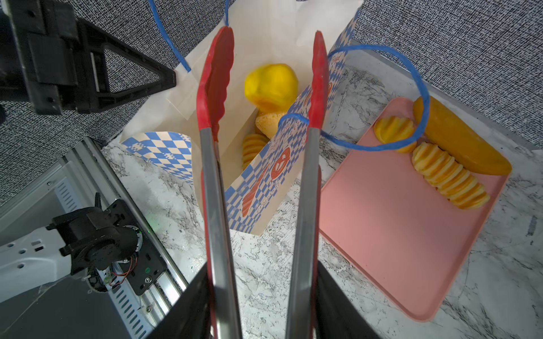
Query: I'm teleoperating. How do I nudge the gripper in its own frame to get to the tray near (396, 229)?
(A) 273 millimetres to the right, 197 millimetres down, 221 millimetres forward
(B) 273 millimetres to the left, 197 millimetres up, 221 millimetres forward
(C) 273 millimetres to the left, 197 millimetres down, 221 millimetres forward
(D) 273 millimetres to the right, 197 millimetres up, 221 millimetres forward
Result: A
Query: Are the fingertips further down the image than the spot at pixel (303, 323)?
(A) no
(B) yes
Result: A
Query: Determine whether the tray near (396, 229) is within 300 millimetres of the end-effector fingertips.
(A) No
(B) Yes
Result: A
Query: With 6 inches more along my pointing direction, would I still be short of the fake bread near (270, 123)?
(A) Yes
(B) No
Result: A
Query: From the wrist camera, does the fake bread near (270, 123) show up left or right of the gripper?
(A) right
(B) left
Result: A
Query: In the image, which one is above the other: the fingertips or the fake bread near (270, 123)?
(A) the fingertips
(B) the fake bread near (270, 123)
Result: B
